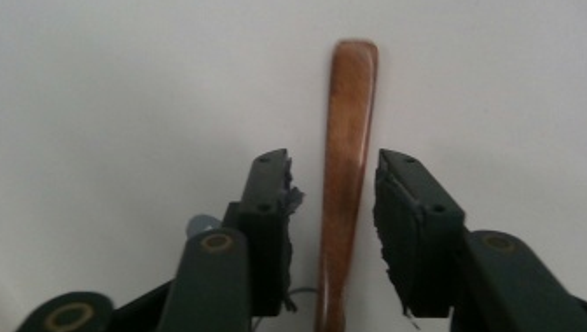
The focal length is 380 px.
point (324,135) depth (inches): 5.4
estimated depth of point (484,114) (inches): 5.1
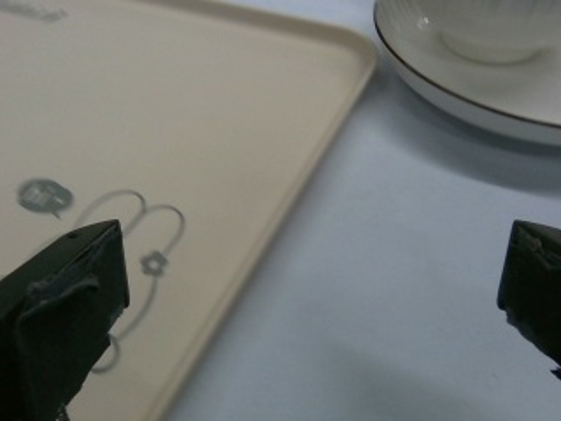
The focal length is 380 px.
point (414,102) depth (inches): 8.5
estimated depth of point (484,28) (inches): 7.5
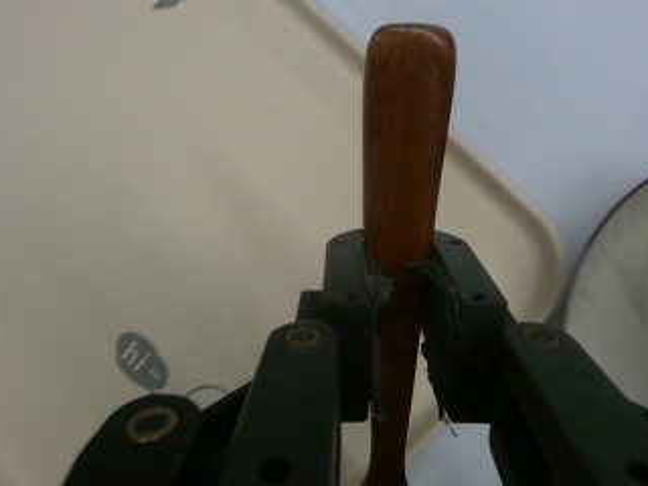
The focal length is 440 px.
point (316,77) depth (inches): 9.0
estimated depth of point (126,233) (inches): 9.0
